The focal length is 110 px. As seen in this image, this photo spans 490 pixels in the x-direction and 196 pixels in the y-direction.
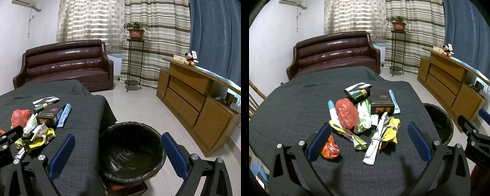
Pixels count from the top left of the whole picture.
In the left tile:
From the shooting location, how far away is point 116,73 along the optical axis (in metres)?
2.387

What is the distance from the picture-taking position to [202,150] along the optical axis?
0.704 m

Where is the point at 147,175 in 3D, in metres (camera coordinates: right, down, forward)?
(0.069, 0.194, 0.211)

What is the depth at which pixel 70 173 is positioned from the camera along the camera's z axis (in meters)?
0.123

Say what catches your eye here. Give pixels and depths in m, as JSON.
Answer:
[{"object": "plant stand", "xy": [132, 82], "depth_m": 1.955}, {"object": "wooden sideboard", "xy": [196, 99], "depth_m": 0.848}, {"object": "black-lined trash bin", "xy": [131, 151], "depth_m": 0.404}]

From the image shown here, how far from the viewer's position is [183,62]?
1.117m

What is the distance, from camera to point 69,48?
1844 mm

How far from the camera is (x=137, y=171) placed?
0.918 feet

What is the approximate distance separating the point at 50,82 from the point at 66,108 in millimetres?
410

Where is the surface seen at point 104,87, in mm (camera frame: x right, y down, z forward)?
(-274, -179, 1851)

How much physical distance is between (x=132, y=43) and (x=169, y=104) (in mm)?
1325

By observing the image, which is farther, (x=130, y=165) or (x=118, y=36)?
(x=118, y=36)

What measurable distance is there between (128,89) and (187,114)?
119.1 centimetres

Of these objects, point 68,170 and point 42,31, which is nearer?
point 68,170

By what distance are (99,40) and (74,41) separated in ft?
1.778

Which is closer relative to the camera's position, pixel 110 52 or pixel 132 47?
pixel 132 47

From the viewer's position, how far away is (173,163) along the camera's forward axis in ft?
0.235

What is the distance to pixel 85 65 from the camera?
76.39 inches
